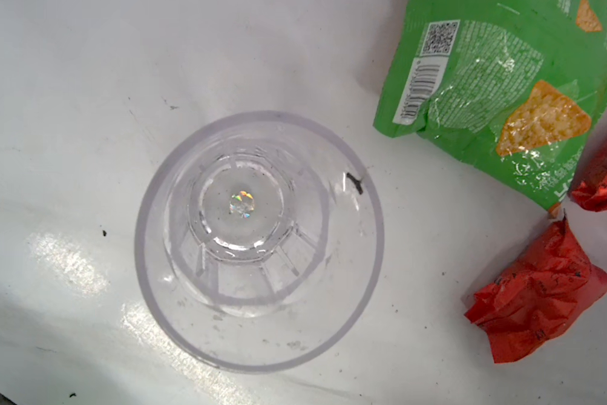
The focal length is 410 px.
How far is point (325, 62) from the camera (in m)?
0.216
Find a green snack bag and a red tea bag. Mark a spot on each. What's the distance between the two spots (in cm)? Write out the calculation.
Green snack bag: pixel (520, 32), depth ≈ 18.7 cm
Red tea bag: pixel (548, 287), depth ≈ 23.5 cm
Offset in the image plane ≈ 12.7 cm
Depth offset = 23.5 − 18.7 = 4.8 cm
Total distance = √(offset in the image plane² + depth offset²) = √(12.7² + 4.8²) = 13.6 cm
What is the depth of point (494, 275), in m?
0.261
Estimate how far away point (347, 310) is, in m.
0.243
